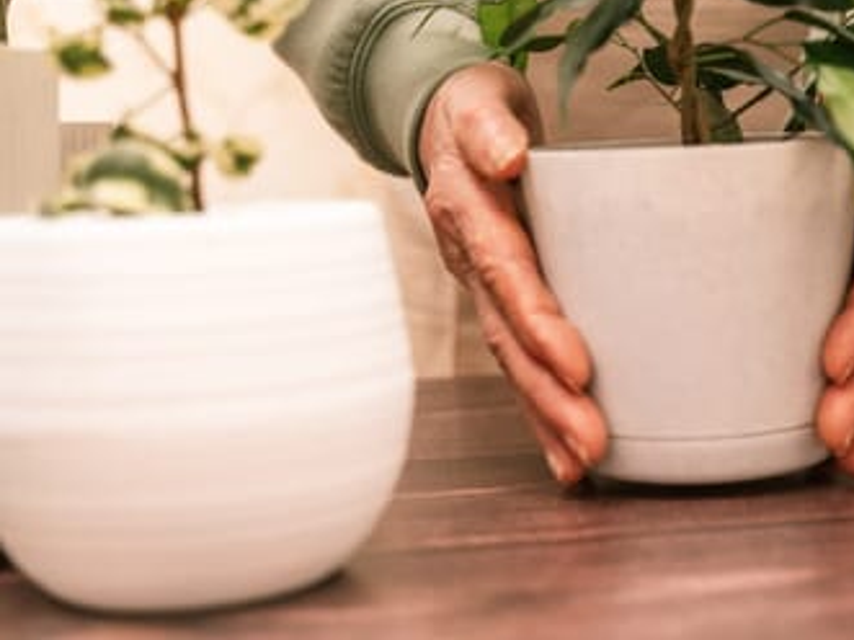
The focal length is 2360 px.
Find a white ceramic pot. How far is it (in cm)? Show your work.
Position in the image: (700, 295)
Opposite edges: (666, 148), (739, 478)
Size in pixels = √((739 − 666)² + (478 − 148)²) = 338 px
True size ≈ 12.7 cm
Distance from the camera = focal length × true size / size in pixels = 2360 × 12.7 / 338 = 88.7 cm
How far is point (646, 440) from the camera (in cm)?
89.4
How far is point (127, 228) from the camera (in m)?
0.73
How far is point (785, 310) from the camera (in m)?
0.89
